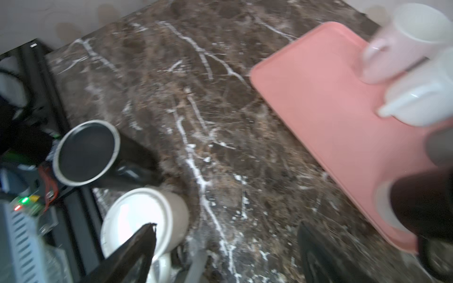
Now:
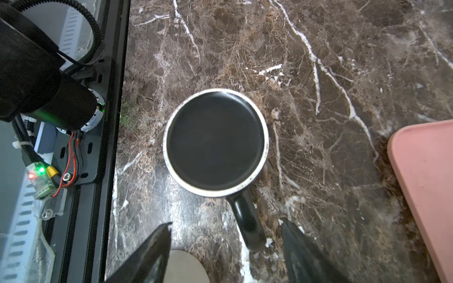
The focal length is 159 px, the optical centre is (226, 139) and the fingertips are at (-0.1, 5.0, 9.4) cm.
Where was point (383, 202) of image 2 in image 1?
[258, 109]
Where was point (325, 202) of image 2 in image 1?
[230, 123]
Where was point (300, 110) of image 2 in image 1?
[201, 82]
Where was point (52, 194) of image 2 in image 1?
[43, 210]
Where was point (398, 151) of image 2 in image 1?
[256, 80]
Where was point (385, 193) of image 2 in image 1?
[258, 104]
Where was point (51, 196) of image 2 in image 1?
[42, 212]
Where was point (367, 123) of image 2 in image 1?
[239, 73]
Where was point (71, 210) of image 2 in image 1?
[64, 216]
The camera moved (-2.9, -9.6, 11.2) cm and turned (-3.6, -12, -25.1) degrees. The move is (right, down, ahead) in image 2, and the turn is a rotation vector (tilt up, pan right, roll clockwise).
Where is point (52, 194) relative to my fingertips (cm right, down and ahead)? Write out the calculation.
In image 1: (43, 210)
Lens distortion: small
Corrected for the turn = (43, 210) rotated by (3.6, 12, 25.1) degrees = (99, 126)
Shift in y = 126 - 194 = -68 px
Pixels from centre = 126 - 139 = -13 px
Depth = (focal length · move down - pixels from centre · move ahead) / shift = (159 · (-9.6) - (-13) · 11.2) / (-68) = (-1526.4 - (-145.6)) / (-68) = -1380.8 / (-68) = 20.3 cm
Right of the camera ≈ -22.4 cm
Down from the camera ≈ 6.5 cm
From the fingertips = (right, down, depth) - fingertips = (-22.4, 6.5, 20.3) - (-0.1, 5.0, 9.4) = (-22.3, 1.5, 10.9) cm
Between the fingers? no
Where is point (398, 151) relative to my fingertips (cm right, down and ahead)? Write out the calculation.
In image 1: (256, 80)
Lens distortion: small
Corrected for the turn = (256, 80) rotated by (3.6, 12, 25.1) degrees = (320, 91)
Shift in x = 320 - 398 = -78 px
Pixels from centre = 320 - 226 = 94 px
Depth = (focal length · move right - pixels from centre · move ahead) / shift = (159 · (-2.9) - 94 · 11.2) / (-78) = (-461.1 - 1052.8) / (-78) = -1513.9 / (-78) = 19.4 cm
Right of the camera ≈ 21.1 cm
Down from the camera ≈ 1.3 cm
From the fingertips = (right, down, depth) - fingertips = (21.1, 1.3, 19.4) - (-0.1, 5.0, 9.4) = (21.2, -3.7, 10.0) cm
Between the fingers? no
